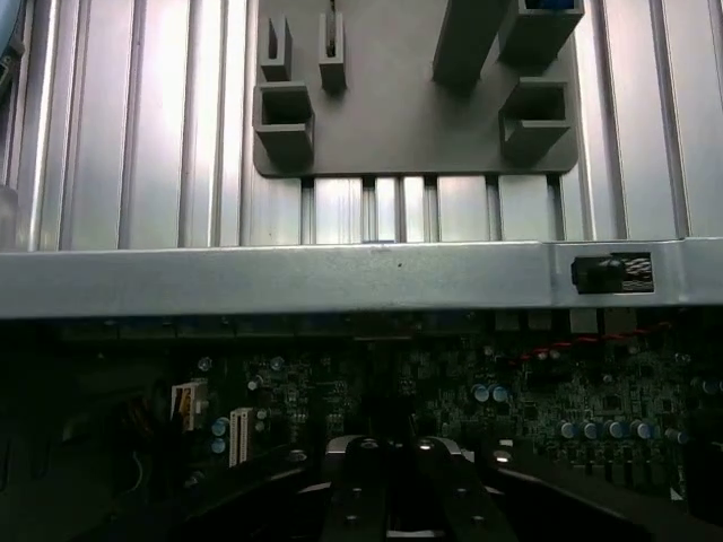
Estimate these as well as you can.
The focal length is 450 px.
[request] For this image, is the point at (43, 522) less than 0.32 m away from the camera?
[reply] Yes.
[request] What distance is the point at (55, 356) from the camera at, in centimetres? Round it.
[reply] The depth is 16 cm.
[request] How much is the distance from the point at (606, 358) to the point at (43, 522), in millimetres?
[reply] Around 271 mm.
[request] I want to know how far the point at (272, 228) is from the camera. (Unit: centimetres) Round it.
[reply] Its depth is about 29 cm.
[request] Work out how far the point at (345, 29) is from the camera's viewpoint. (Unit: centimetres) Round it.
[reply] Approximately 30 cm.
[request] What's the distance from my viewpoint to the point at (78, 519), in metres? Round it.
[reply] Somewhere near 0.17 m.
